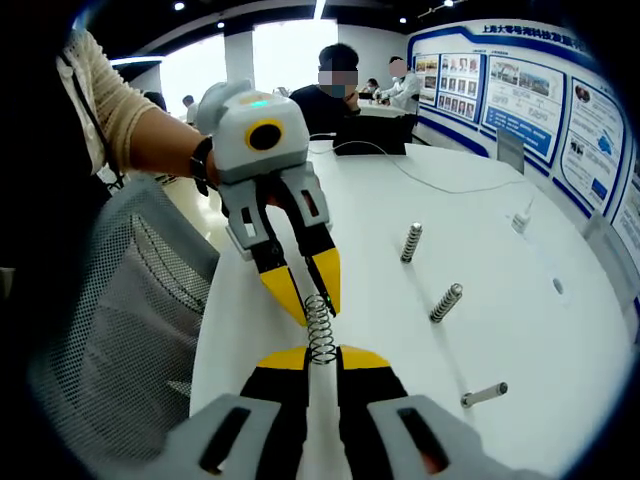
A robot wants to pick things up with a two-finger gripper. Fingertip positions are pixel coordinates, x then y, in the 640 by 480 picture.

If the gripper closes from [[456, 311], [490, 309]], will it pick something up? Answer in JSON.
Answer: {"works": false, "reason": "misses"}

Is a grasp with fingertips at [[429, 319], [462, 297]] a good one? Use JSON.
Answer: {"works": true}

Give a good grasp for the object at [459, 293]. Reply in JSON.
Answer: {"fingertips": [[434, 287], [455, 325]]}

